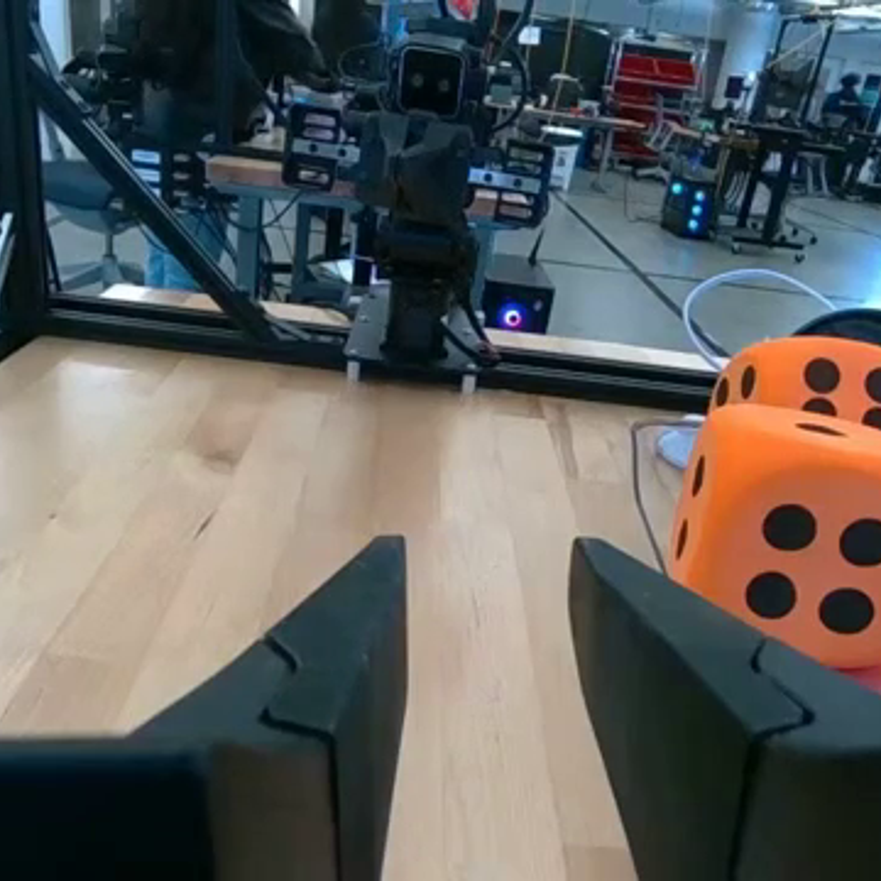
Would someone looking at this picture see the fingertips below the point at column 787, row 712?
no

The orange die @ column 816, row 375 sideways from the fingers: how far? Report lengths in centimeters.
right: 16.1 cm

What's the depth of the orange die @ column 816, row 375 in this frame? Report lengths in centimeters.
about 34.7 cm

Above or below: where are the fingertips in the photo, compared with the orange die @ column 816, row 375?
below

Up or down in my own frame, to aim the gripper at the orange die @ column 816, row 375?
down

